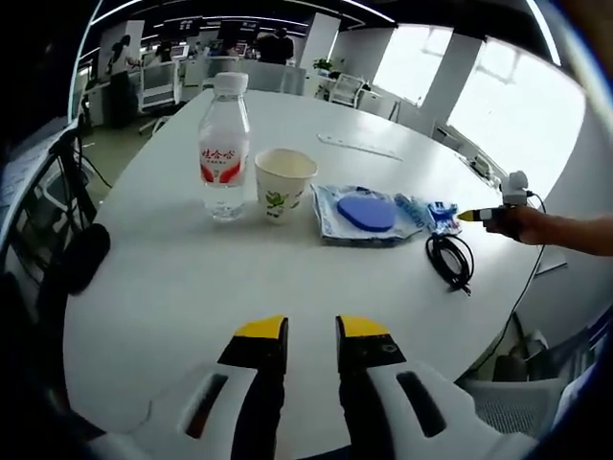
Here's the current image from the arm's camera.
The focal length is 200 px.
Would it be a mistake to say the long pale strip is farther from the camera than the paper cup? no
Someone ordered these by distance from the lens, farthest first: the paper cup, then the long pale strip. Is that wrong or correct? wrong
